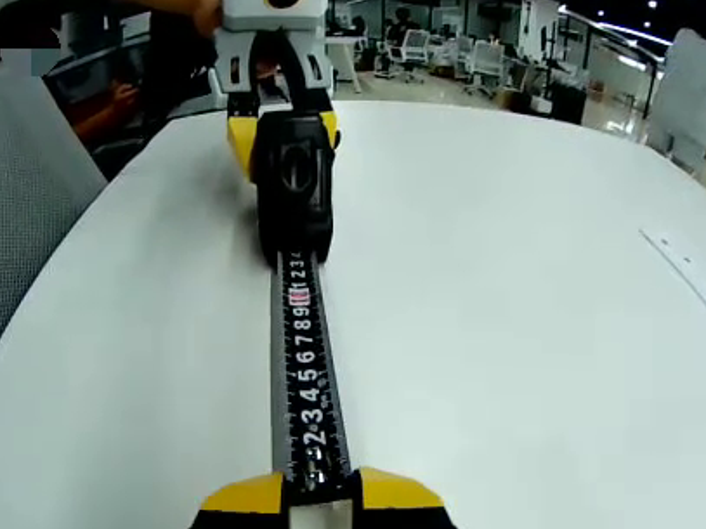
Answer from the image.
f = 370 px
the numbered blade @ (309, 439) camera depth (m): 0.13
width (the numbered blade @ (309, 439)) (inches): 1
